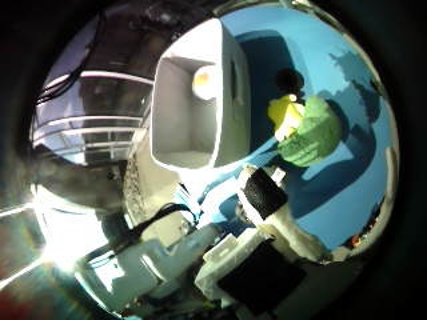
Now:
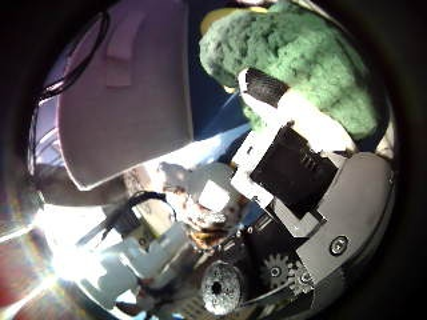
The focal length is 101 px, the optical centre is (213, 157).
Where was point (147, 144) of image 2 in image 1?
[238, 153]
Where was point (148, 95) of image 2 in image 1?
[242, 128]
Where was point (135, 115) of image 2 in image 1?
[239, 137]
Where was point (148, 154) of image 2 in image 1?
[237, 158]
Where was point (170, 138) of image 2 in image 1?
[243, 152]
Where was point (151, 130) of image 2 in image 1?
[240, 146]
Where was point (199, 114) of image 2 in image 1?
[254, 141]
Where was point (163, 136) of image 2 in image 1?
[242, 150]
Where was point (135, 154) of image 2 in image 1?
[234, 156]
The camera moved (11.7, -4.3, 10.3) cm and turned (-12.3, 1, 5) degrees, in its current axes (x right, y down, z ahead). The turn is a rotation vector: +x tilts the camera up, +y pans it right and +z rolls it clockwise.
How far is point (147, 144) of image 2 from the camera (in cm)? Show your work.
Match in image 1: (238, 153)
Lens distortion: too large to triangulate
Estimated depth ≈ 9.8 cm
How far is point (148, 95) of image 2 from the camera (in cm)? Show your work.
Match in image 1: (242, 128)
Lens distortion: too large to triangulate
Estimated depth ≈ 8.3 cm
